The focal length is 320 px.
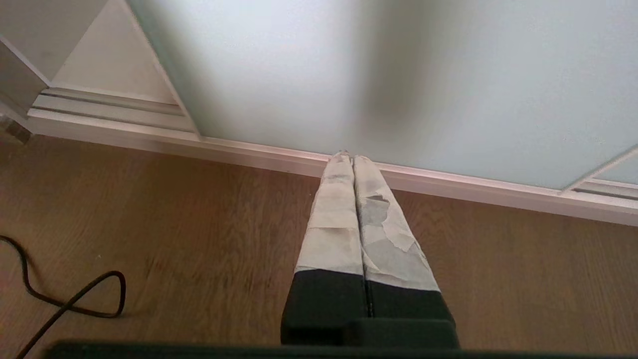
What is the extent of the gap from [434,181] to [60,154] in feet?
2.900

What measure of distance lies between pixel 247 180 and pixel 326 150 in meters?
0.195

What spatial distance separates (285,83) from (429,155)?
1.123ft

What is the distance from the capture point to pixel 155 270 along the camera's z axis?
0.653 m

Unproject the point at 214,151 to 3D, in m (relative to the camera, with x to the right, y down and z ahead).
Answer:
(-0.244, -0.067, 0.730)

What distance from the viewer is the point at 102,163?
2.461 ft

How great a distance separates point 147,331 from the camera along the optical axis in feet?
1.992

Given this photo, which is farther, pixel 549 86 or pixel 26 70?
pixel 26 70

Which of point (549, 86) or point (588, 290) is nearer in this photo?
point (549, 86)

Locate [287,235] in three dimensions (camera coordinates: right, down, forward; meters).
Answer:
(-0.071, 0.117, 0.687)

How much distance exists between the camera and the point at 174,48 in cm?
49.8

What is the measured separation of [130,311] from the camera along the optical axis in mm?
620

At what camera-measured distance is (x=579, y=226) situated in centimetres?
71.7

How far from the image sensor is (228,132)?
0.690m

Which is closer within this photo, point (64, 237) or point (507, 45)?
point (507, 45)

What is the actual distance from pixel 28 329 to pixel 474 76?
89.8cm

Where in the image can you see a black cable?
(74, 299)

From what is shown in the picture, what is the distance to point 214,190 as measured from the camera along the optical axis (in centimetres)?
72.6
